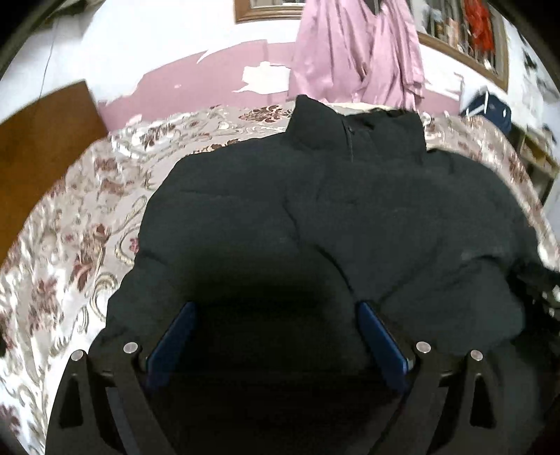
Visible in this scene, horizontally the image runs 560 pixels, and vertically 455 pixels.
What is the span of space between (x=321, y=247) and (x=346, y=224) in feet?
0.086

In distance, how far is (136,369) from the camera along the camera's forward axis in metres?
0.056

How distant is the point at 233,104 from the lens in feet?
2.852

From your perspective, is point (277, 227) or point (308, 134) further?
point (308, 134)

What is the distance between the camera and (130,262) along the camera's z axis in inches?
6.93

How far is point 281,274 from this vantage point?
125 mm

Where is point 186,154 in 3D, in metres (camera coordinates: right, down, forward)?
(-0.164, -0.163, 0.345)

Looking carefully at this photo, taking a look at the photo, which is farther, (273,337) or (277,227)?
(277,227)

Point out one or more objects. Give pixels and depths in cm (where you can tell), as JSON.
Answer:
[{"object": "floral satin bedspread", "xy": [77, 245]}, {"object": "black padded jacket", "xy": [315, 217], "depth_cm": 15.2}]

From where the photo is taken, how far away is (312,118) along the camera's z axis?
0.858 ft

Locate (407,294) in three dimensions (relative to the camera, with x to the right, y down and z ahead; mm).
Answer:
(82, 32, 116)

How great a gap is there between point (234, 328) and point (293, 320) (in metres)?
0.033

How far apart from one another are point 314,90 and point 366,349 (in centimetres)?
102.9

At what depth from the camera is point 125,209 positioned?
0.844 feet

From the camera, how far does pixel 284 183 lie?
7.42 inches

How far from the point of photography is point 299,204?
0.538ft

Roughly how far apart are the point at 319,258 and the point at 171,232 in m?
0.107

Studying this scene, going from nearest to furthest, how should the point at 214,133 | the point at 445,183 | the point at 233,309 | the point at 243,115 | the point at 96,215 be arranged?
the point at 233,309 < the point at 445,183 < the point at 96,215 < the point at 214,133 < the point at 243,115
